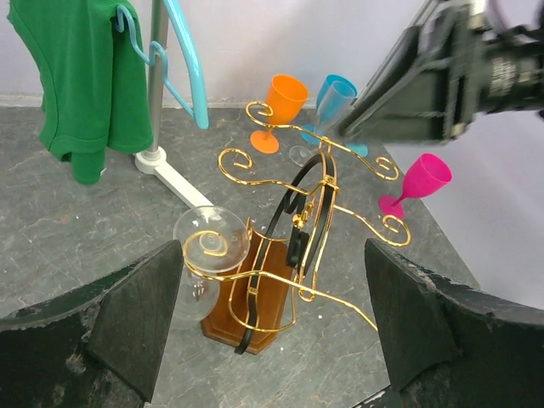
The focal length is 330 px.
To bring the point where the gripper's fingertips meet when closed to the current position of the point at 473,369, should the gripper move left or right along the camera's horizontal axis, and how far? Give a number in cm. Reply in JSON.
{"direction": "right", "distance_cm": 4.3}

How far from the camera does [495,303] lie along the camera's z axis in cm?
7.8

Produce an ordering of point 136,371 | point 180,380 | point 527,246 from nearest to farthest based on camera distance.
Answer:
1. point 136,371
2. point 180,380
3. point 527,246

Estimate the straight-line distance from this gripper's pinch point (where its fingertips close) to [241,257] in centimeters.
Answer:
15.6

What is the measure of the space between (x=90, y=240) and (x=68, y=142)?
0.180 meters

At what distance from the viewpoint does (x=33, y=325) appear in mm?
61

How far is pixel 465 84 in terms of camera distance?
253 millimetres

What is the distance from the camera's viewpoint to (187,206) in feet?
2.091

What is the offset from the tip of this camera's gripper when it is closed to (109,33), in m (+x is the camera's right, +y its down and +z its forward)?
(-0.149, -0.172, 0.145)

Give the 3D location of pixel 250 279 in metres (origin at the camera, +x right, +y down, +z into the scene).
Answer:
(-0.046, 0.130, 0.569)

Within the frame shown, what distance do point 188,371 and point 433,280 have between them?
1.567 feet

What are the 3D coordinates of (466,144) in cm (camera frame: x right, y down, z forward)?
(47.8, -15.0, 83.2)

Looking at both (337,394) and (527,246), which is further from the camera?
(527,246)

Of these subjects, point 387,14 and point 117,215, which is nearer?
point 117,215

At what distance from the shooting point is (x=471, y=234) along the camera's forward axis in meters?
0.858

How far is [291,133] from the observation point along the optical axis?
87.6 centimetres

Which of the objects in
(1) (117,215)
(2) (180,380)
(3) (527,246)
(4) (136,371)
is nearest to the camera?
(4) (136,371)

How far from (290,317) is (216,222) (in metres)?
0.341

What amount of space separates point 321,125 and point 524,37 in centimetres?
58.7

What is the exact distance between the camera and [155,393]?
45.0cm

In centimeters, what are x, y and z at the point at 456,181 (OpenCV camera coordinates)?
(47.3, -5.8, 86.9)

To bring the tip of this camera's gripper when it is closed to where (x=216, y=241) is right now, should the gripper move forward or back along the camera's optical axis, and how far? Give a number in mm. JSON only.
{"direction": "forward", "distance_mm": 153}

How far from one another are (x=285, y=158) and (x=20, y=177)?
525 mm

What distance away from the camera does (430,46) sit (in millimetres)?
249

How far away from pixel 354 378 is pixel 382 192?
0.474 meters

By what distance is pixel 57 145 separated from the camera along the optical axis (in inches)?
17.85

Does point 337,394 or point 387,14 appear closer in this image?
point 337,394
